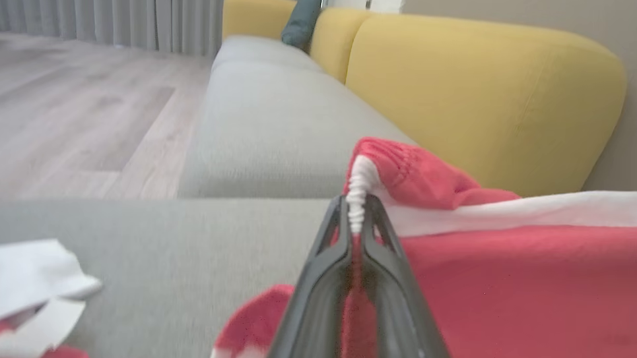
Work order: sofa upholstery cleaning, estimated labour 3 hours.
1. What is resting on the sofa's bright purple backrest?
The sofa has no purple backrest; its backrests are yellow.
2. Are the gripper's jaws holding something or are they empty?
The gripper's jaws are holding a piece of fabric.
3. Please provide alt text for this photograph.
A gripper pinches a red and white cloth above a grey sofa with yellow backrests.
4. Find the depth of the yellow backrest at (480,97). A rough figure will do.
It's about 691mm away.
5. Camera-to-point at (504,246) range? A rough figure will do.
That's 121mm.
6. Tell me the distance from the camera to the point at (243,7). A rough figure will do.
Estimated at 2511mm.
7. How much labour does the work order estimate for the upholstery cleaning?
3 hours
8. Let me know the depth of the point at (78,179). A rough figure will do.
The point at (78,179) sits about 1095mm away.
